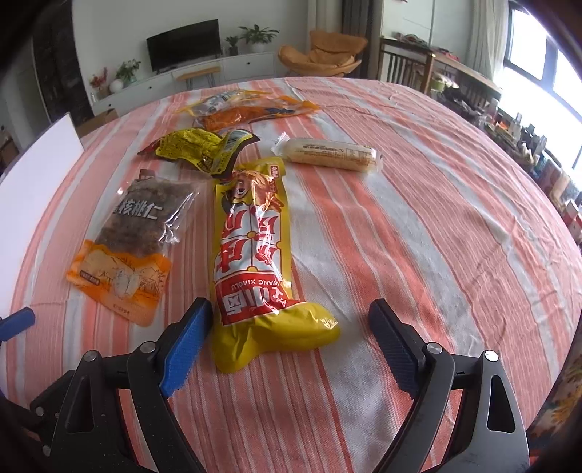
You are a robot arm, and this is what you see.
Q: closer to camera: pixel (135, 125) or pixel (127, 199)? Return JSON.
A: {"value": "pixel (127, 199)"}
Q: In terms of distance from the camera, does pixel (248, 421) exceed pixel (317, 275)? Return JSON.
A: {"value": false}
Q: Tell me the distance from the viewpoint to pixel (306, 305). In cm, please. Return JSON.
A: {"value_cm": 10.5}
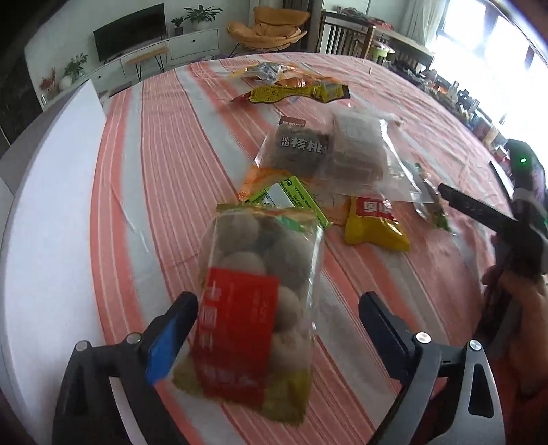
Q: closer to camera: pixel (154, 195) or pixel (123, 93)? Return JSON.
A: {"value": "pixel (154, 195)"}
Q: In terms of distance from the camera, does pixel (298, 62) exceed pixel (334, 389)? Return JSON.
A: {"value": true}
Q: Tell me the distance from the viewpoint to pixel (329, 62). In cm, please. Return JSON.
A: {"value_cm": 44.2}
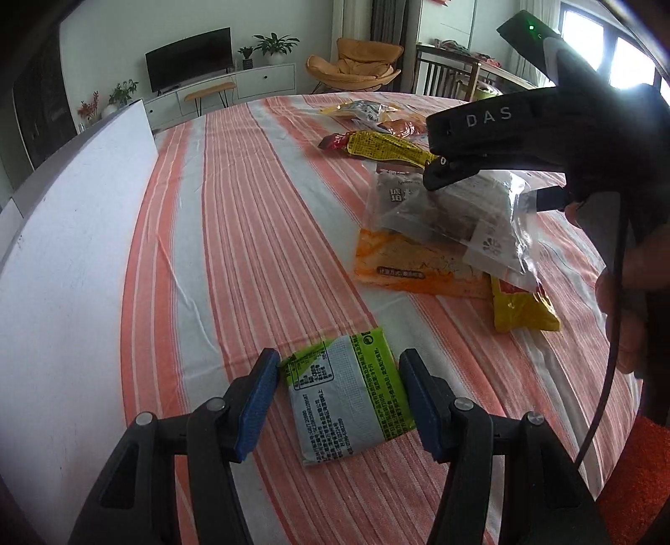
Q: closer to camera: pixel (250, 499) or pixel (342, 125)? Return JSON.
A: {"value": "pixel (250, 499)"}
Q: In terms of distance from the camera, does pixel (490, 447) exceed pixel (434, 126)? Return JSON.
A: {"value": false}
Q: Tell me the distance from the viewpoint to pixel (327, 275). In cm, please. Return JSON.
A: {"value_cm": 15.8}
